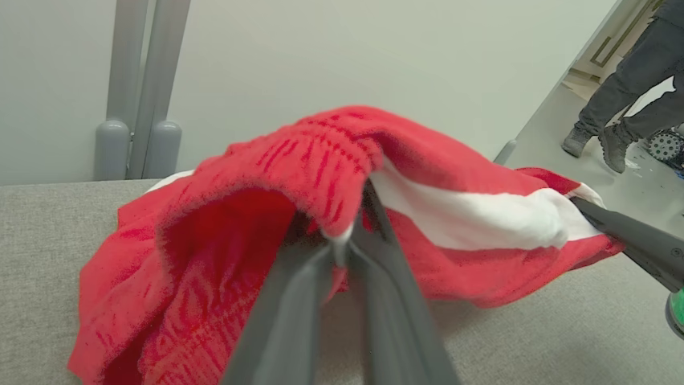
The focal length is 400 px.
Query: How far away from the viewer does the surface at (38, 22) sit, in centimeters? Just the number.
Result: 38.1
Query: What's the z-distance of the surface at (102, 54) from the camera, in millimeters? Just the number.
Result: 435
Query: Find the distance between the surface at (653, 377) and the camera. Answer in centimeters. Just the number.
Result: 33.1
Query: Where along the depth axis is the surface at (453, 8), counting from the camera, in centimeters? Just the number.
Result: 66.2
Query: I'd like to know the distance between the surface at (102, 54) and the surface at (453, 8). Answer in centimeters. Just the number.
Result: 54.8
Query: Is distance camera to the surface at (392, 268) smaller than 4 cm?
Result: No
